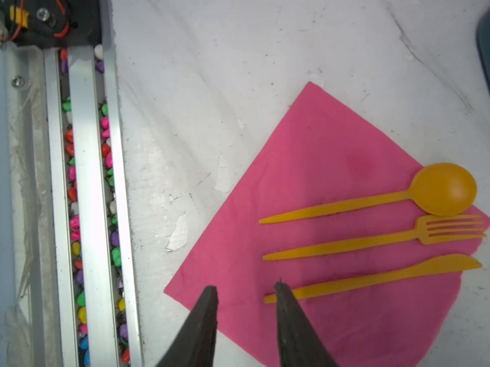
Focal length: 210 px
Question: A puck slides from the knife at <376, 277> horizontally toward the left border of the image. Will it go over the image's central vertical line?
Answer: Yes.

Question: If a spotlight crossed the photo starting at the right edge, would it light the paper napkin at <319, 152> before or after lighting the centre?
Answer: Before.

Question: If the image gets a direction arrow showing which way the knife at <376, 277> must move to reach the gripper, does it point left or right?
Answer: Left.

